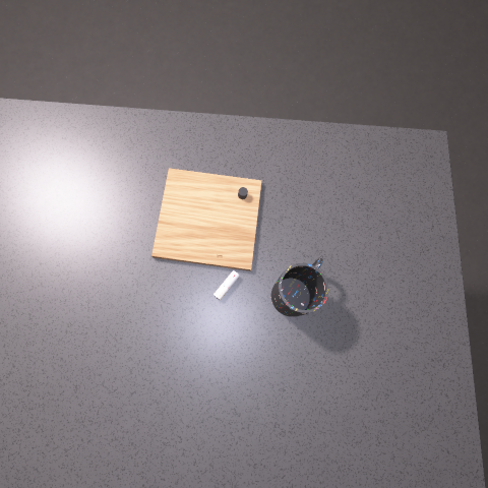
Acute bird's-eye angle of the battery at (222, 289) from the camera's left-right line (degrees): 52
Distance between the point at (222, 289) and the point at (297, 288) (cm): 15.8
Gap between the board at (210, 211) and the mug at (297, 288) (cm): 5.6
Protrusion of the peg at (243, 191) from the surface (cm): 2.0
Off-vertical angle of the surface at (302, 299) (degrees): 89
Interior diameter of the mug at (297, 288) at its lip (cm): 8.0
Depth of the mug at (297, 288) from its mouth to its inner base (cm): 10.7
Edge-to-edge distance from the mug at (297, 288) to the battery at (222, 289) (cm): 7.2
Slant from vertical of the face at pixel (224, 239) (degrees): 90
